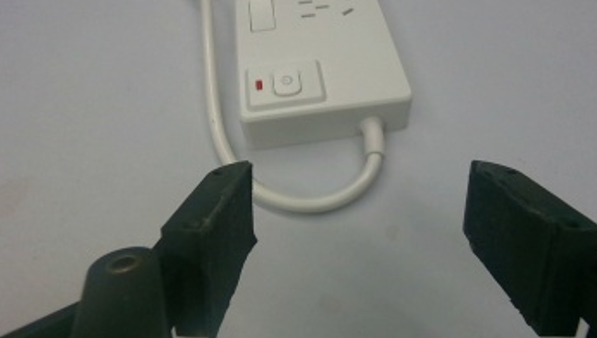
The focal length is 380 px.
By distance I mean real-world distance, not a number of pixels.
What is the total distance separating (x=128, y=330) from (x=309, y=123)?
142 millimetres

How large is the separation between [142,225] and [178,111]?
0.228 ft

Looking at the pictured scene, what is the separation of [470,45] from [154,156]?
0.647 feet

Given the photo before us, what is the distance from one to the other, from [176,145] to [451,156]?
144mm

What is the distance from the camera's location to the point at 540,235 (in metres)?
0.070

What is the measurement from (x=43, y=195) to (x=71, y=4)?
161 millimetres

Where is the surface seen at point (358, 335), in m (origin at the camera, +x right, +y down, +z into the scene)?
(0.024, 0.066, 0.148)

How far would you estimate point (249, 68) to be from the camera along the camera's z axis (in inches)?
7.65

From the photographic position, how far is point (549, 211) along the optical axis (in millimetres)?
71

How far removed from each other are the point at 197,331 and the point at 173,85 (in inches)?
7.29

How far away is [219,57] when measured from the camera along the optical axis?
238mm

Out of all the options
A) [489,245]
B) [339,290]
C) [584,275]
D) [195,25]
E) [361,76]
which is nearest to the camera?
[584,275]

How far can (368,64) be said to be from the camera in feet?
0.624

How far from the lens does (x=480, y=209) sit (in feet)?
0.300

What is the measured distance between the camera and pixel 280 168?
191mm

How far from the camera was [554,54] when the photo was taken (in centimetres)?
21.7

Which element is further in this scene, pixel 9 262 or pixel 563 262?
pixel 9 262

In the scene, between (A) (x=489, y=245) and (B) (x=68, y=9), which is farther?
(B) (x=68, y=9)

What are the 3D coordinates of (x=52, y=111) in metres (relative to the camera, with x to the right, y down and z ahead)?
(-0.142, -0.034, 0.226)

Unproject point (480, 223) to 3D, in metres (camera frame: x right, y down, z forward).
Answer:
(0.046, 0.014, 0.092)

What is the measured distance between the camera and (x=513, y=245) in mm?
79

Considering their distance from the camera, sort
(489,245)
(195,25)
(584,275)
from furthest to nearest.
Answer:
(195,25), (489,245), (584,275)
